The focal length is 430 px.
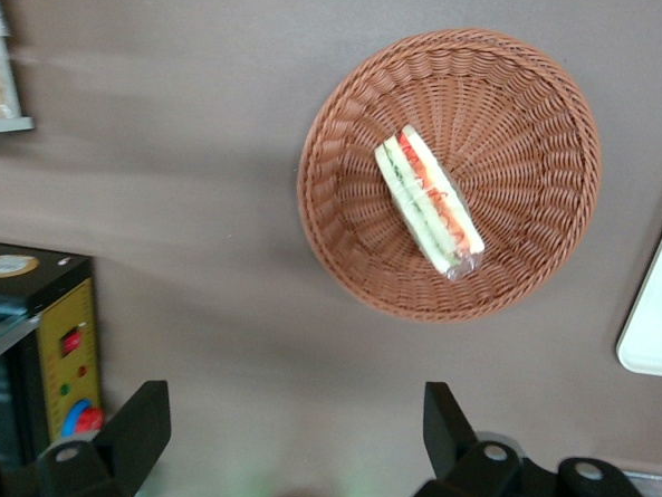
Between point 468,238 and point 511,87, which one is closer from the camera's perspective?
point 468,238

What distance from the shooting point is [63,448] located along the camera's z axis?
107 mm

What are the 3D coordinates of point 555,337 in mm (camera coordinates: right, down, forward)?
(282, 112, 539)

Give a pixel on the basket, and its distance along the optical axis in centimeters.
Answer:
(530, 122), 44.3 centimeters

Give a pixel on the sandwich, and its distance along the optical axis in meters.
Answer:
(429, 203), 0.398 meters

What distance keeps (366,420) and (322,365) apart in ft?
0.35

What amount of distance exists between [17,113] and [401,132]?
1.324 ft

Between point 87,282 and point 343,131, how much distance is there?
35.7cm

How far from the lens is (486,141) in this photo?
443 mm

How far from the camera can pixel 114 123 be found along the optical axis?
1.565 ft

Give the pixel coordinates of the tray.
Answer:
(658, 322)

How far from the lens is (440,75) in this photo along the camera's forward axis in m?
0.43

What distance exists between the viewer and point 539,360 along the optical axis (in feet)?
1.81

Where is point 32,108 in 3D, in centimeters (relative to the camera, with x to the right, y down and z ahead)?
(-32.9, -15.4, 47.6)

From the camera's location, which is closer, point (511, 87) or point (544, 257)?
point (511, 87)

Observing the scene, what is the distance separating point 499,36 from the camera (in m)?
0.38

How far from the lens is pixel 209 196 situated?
1.643 feet

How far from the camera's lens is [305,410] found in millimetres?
599

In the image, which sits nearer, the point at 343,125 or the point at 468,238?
the point at 468,238

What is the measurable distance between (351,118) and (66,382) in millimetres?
444
